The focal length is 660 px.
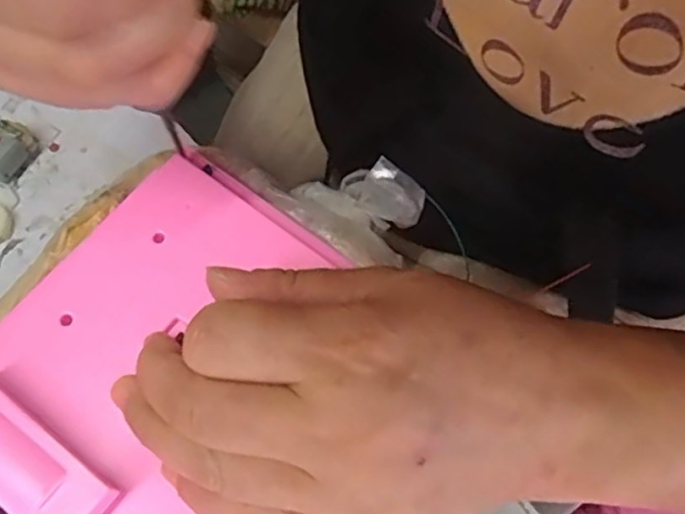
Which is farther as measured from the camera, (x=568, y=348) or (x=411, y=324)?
(x=568, y=348)

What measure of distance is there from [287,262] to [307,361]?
0.074 m

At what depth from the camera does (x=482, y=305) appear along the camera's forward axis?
0.641 feet

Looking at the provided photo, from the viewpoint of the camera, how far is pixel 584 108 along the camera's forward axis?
0.226m

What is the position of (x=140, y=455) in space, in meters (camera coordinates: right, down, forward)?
(-0.067, 0.066, 0.211)

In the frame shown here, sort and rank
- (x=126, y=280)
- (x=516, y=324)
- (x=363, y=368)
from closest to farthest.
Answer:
(x=363, y=368) → (x=516, y=324) → (x=126, y=280)

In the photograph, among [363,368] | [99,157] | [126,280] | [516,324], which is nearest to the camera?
[363,368]

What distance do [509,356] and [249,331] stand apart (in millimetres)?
74

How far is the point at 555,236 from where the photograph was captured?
331 mm

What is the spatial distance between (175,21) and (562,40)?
0.118 meters

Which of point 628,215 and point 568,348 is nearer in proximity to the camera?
point 568,348

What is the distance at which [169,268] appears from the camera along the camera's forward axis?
23.8 cm

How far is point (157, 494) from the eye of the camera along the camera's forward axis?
0.206 m

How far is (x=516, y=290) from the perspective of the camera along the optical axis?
358 mm

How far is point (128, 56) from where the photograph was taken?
161 millimetres

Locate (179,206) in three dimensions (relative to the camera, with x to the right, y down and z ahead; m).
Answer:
(-0.063, -0.019, 0.247)

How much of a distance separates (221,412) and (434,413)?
5.7 centimetres

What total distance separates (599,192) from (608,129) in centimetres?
10.1

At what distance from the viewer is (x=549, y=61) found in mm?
219

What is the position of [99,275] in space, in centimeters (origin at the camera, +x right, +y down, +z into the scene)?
(-9.0, 0.7, 23.5)

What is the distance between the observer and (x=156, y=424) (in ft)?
0.632

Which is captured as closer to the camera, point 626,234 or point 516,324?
point 516,324

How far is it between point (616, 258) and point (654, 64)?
15.3 centimetres
